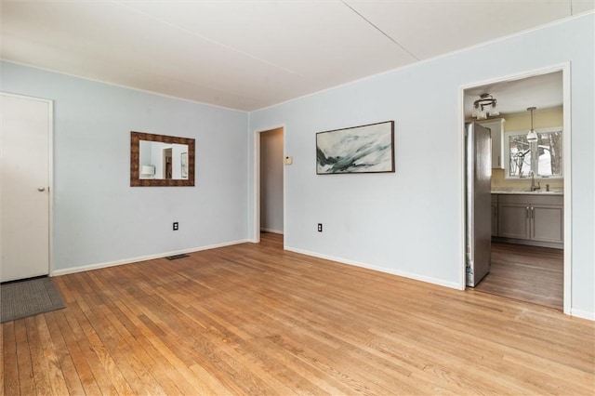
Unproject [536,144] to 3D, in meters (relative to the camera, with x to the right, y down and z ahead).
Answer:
(4.38, -0.98, 5.40)

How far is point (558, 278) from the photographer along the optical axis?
130 inches

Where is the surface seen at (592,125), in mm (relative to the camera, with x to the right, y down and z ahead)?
(2303, -569, 2301)

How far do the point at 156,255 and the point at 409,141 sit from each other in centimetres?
382

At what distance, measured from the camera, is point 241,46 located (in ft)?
9.32

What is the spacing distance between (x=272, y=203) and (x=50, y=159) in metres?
4.18

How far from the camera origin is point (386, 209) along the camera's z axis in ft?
11.8

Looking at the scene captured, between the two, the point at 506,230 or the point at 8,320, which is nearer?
the point at 8,320

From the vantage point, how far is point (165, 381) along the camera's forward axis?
5.31 ft

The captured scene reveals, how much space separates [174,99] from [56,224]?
2.32 meters

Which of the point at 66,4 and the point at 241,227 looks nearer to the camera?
the point at 66,4

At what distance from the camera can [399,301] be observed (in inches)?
107

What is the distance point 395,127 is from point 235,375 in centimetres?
301

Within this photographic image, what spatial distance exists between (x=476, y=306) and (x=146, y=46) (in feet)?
12.8

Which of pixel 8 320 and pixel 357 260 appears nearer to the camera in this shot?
pixel 8 320

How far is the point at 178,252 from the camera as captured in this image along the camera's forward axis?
461 cm

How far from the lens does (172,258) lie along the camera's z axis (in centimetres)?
431

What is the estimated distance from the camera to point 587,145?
233 centimetres

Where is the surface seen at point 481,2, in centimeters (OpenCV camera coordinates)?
(136, -145, 219)

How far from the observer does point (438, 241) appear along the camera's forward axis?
3.17m

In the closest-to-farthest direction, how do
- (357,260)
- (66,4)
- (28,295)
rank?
(66,4), (28,295), (357,260)

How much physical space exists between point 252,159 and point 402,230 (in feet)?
10.2

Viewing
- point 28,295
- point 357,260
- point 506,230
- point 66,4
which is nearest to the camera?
point 66,4
